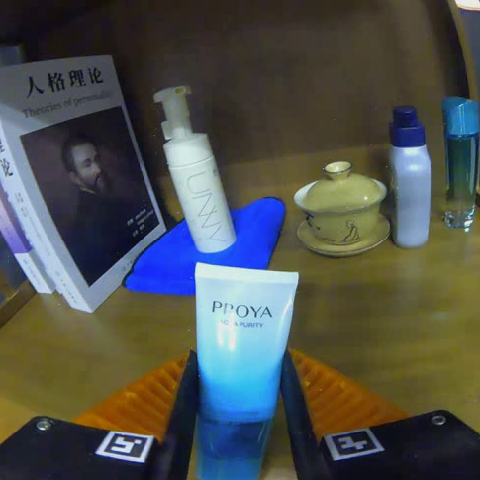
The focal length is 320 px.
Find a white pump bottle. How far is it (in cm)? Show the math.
Position in the image: (196, 180)
Endpoints: (170, 177), (216, 162)
Size in the image = √((216 - 170)² + (177 - 162)²) = 48 px
Real size ≈ 4.5 cm
Distance from the camera = focal length × real size / size in the image = 320 × 4.5 / 48 = 30.0 cm
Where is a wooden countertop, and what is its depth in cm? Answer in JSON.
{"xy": [445, 334], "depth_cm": 15.7}
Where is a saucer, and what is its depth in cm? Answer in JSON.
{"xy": [344, 250], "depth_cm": 25.3}
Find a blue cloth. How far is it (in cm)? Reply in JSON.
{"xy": [234, 255], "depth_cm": 27.6}
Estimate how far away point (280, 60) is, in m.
0.31
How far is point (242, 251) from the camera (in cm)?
27.9
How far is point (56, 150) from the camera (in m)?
0.26
